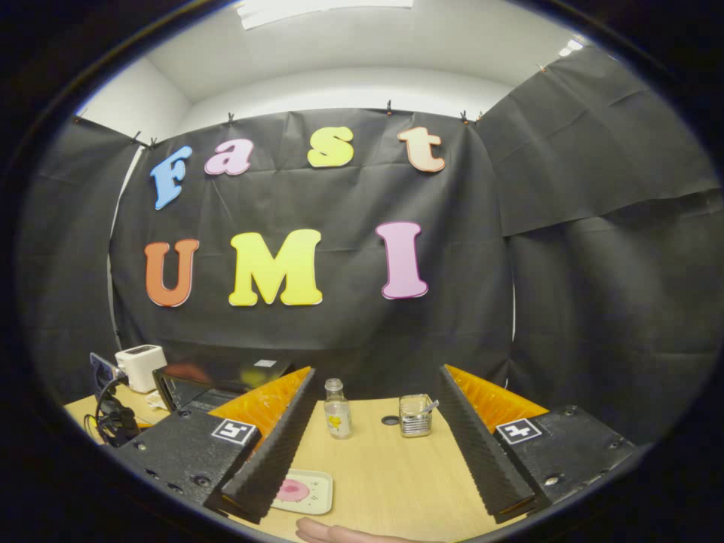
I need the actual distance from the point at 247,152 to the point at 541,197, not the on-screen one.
Just about 1.220 m.
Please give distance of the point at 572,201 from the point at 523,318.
~0.512 m
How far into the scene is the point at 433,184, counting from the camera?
0.897 m, roughly.
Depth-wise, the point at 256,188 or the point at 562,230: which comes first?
Should be the point at 562,230.
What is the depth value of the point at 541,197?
The point at 541,197 sits about 0.656 m away.
